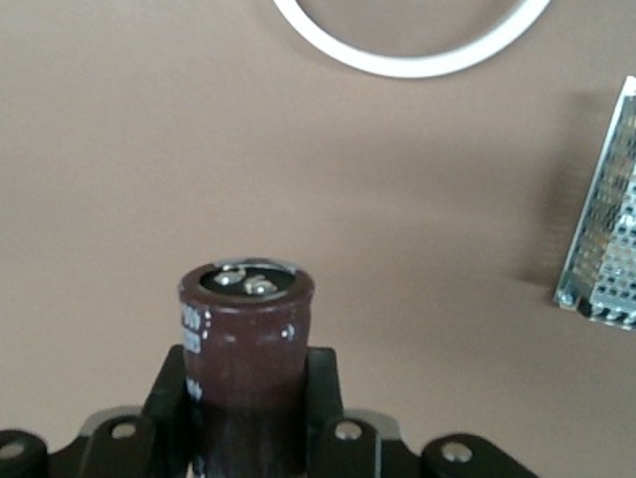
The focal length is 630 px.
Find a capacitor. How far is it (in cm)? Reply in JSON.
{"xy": [243, 307], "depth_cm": 12.4}
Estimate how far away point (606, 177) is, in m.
0.334
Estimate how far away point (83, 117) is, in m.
0.364
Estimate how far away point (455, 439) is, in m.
0.112
